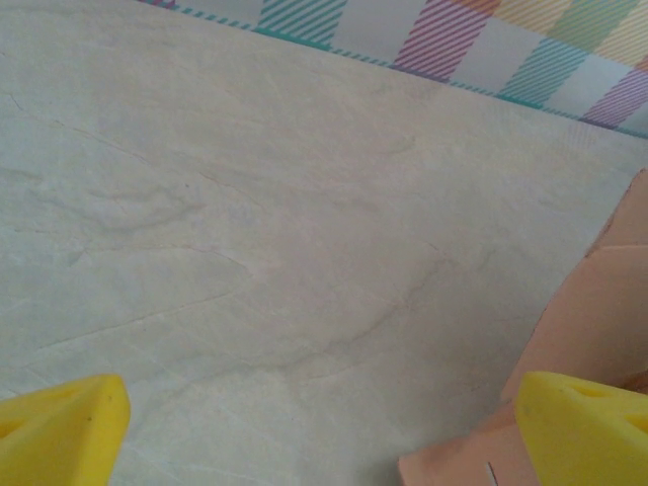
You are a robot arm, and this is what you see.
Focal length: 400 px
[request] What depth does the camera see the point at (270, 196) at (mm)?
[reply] About 301 millimetres.
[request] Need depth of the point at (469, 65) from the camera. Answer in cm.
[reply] About 51.9 centimetres.
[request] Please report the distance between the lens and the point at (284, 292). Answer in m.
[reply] About 0.261 metres.
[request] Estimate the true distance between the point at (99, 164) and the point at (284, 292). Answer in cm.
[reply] About 15.0 centimetres.
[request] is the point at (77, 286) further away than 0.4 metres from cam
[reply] No.
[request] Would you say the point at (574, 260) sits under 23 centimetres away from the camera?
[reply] No.
